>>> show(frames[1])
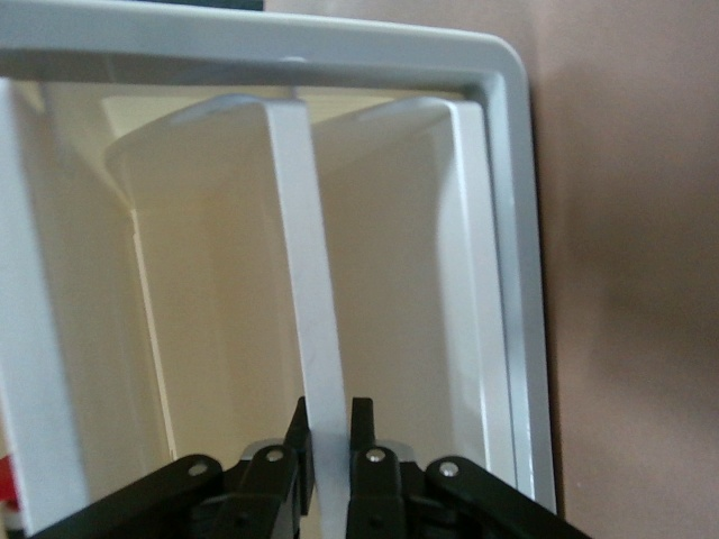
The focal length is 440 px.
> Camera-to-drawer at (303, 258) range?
0.124 metres
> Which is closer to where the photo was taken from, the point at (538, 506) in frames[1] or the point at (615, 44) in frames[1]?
The point at (538, 506) in frames[1]
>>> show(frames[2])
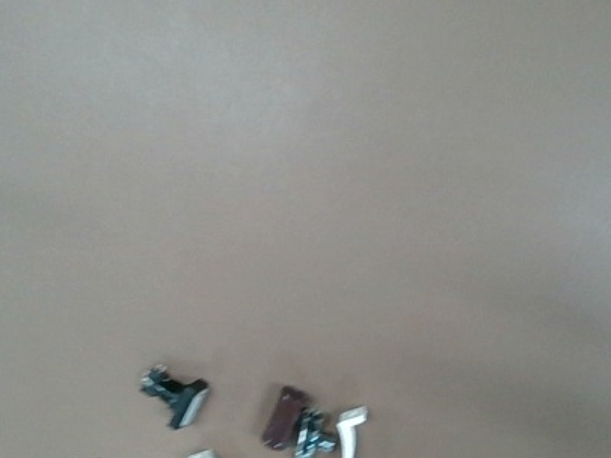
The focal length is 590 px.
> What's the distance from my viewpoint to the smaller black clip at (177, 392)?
0.598 metres
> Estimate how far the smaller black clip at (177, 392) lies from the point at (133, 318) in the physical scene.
0.090 metres
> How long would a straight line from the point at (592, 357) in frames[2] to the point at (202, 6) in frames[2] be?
0.509 metres
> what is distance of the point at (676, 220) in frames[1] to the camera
0.117 metres
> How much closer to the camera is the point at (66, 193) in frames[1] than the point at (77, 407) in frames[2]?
0.497 metres
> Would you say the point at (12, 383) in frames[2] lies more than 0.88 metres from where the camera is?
No
